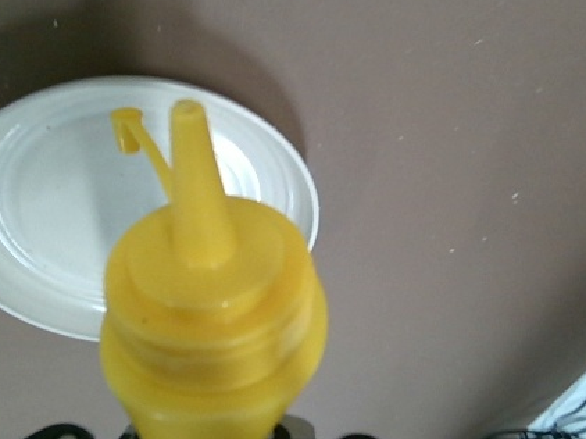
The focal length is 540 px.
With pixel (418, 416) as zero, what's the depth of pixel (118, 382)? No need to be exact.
approx. -48 cm
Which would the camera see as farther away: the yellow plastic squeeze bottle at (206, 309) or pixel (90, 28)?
pixel (90, 28)
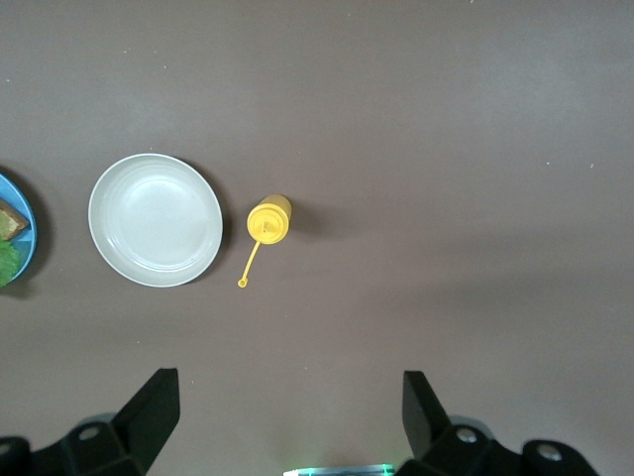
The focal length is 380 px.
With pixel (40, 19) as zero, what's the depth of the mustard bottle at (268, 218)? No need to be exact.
approx. -10 cm
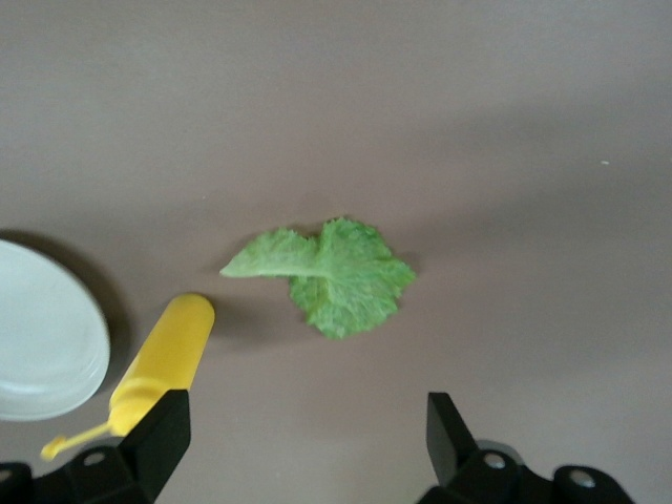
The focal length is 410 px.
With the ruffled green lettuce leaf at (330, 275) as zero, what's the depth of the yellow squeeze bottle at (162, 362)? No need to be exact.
approx. -8 cm
